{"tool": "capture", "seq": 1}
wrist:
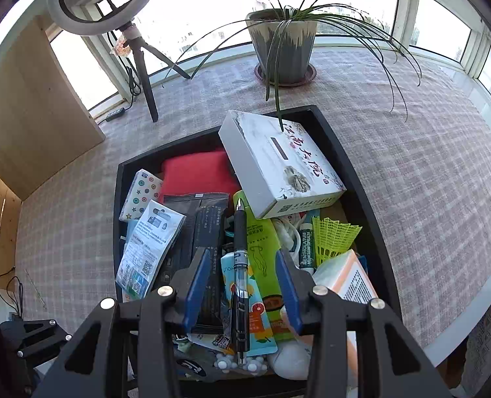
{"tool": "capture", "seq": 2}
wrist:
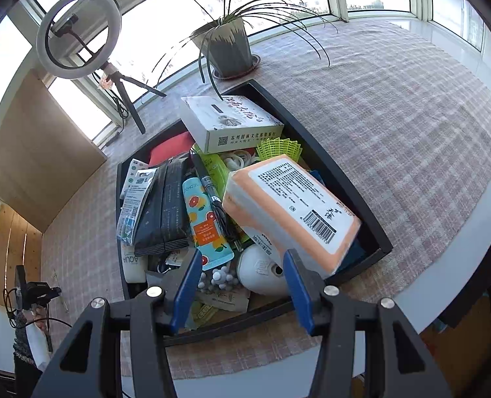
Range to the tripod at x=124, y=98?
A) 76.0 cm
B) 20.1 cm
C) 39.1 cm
C)
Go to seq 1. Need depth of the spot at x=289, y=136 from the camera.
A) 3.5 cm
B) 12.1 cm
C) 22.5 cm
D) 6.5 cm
C)
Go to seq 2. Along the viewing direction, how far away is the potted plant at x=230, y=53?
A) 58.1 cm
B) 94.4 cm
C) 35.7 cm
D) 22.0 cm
C)
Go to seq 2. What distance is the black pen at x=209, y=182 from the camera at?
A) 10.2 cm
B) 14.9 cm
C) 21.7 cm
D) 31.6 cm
C)
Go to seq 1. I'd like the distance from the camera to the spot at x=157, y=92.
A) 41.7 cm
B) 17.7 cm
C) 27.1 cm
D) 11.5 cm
A)
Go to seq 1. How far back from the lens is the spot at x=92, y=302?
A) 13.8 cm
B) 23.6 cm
B)
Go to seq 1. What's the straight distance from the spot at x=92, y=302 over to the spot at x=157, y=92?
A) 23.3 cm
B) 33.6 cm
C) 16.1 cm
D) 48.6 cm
D)
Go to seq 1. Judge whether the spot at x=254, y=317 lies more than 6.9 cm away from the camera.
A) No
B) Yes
B)
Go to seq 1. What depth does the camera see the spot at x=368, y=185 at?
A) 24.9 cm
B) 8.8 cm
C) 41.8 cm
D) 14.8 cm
A)
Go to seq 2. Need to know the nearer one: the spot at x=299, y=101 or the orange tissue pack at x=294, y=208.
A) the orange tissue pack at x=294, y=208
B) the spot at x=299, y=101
A)
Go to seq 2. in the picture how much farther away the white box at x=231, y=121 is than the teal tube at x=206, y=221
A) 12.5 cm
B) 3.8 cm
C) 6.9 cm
B)
